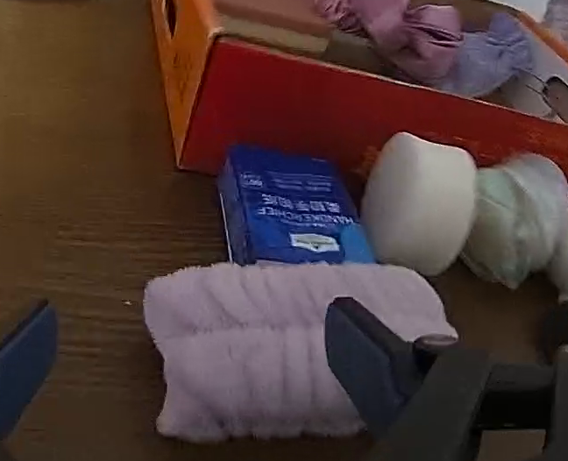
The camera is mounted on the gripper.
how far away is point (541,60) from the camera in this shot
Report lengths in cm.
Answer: 51.2 cm
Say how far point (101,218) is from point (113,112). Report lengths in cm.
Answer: 8.3 cm
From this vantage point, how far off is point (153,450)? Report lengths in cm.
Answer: 19.0 cm
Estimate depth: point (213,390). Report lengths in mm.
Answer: 185 mm
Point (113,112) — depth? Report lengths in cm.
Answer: 32.0 cm
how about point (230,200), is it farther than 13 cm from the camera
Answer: yep
